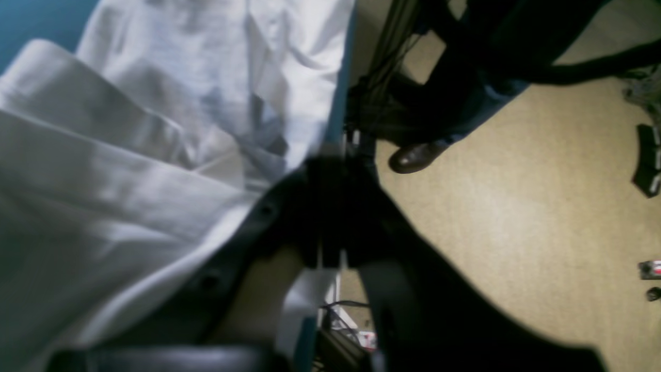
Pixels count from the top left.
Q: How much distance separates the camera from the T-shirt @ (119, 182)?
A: I'd say 173 mm.
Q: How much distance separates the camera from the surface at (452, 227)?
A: I'd say 1089 mm.
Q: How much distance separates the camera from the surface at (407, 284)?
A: I'd say 62 mm.
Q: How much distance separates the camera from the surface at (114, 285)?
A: I'd say 171 mm.
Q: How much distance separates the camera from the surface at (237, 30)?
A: I'd say 206 mm.
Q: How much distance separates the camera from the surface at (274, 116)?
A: I'd say 225 mm.
